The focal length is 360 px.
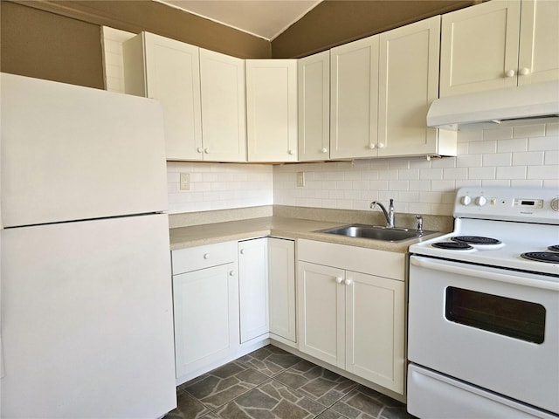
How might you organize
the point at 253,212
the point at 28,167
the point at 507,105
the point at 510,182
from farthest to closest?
the point at 253,212, the point at 510,182, the point at 507,105, the point at 28,167

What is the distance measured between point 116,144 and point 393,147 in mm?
1528

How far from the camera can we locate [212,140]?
248cm

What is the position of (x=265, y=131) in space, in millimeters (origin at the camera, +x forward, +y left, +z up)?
(2695, 109, 591)

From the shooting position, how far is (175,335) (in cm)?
204

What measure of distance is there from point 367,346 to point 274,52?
252cm

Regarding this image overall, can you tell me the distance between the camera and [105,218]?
156 centimetres

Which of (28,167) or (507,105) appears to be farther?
(507,105)

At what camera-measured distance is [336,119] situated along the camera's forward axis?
8.00 feet

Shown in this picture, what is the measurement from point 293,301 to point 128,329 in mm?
1106

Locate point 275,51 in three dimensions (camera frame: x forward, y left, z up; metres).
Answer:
(3.17, 0.03, 1.40)

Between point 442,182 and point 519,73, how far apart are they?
72cm

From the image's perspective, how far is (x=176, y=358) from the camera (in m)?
2.07

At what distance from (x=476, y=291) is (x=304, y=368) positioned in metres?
1.26

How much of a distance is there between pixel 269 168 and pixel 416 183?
1.38 m

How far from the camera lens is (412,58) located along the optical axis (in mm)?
2041

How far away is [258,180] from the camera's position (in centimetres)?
319

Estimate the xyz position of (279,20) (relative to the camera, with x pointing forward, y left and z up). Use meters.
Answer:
(2.92, 0.00, 1.55)

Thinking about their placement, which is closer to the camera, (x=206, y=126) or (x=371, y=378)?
(x=371, y=378)

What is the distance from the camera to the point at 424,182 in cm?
230

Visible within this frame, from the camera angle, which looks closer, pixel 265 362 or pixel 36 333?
pixel 36 333

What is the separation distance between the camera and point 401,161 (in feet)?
7.89

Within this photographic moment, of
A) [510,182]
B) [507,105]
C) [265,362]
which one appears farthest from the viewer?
[265,362]
